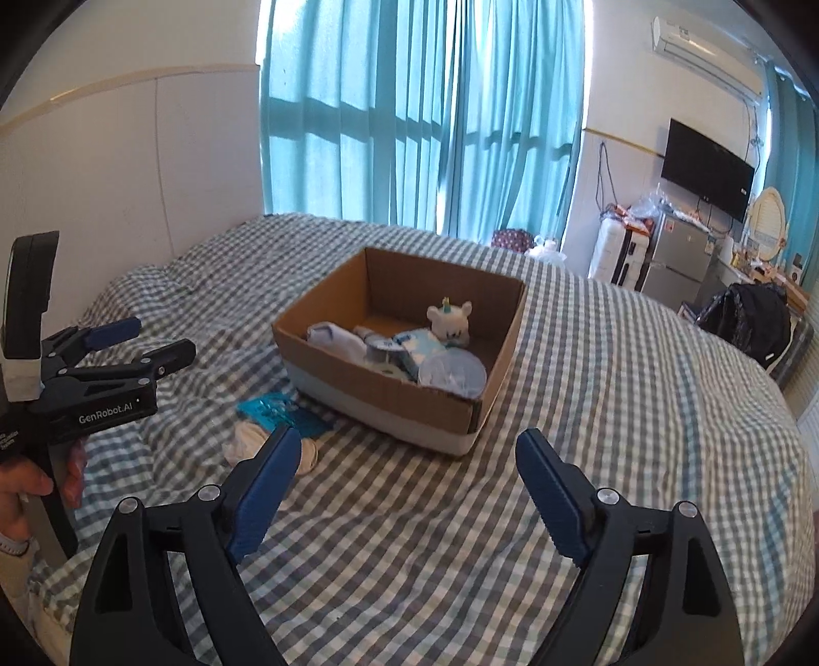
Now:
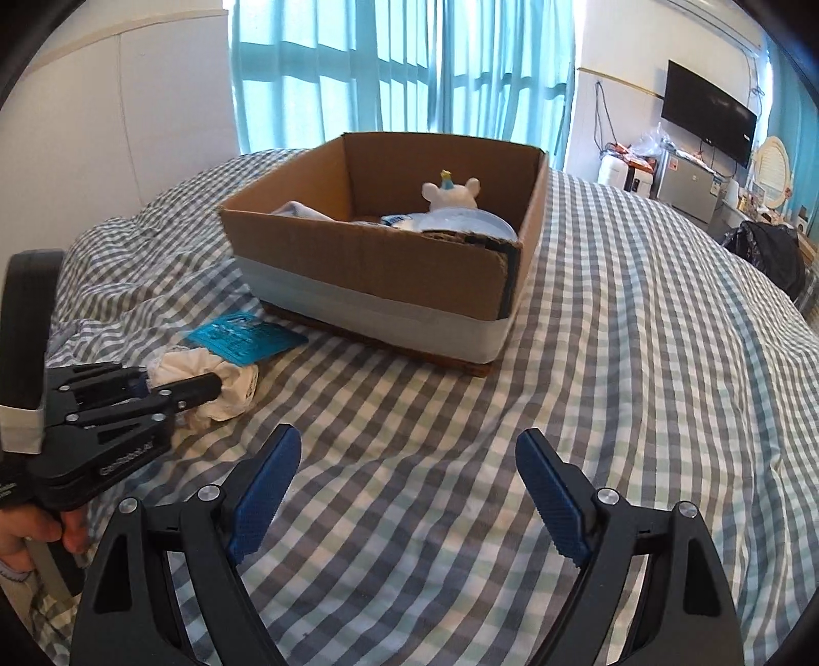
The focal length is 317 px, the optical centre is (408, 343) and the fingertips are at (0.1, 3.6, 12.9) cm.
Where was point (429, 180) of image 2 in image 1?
[432, 300]
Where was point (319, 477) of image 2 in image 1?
[347, 524]
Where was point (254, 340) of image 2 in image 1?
[295, 423]
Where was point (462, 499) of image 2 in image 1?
[437, 542]
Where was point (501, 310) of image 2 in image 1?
[469, 430]
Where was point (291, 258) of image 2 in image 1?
[326, 375]
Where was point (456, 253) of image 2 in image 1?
[442, 402]
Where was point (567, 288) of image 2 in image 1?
[532, 392]
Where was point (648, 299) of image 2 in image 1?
[596, 402]
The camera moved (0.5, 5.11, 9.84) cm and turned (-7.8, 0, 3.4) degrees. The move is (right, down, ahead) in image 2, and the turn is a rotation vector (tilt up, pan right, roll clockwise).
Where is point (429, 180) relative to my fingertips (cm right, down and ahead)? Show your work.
Same point in image 1: (432, 300)
Lens distortion: too large to triangulate
Depth by eye ≈ 29.7 cm
Right of the camera ≈ 2.1 cm
Down from the camera ≈ -16.9 cm
Offset = (right, down, depth) - fingertips = (2.1, -16.9, 29.7) - (0.1, 3.6, 12.9) = (2.0, -20.5, 16.8) cm
Between the fingers? no
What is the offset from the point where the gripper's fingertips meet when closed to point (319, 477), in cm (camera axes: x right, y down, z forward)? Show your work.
Same point in image 1: (347, 524)
Lens distortion: large, but it has little effect on this depth
Corrected for the turn = (347, 524) rotated by (7.8, 0, -3.4) degrees = (360, 474)
Parallax in x = 360 - 319 = 41 px
Pixels from centre = 360 - 408 = -48 px
Depth = (focal length × move right - pixels from centre × move ahead) / parallax = (317 × 0.5 - (-48) × 9.84) / 41 = (158.5 - (-472.32)) / 41 = 630.82 / 41 = 15.4 cm
Right of the camera ≈ -4.8 cm
Down from the camera ≈ 7.2 cm
Offset = (right, down, depth) - fingertips = (-4.8, 7.2, 15.4) - (0.1, 3.6, 12.9) = (-4.9, 3.6, 2.5) cm
Between the fingers? no
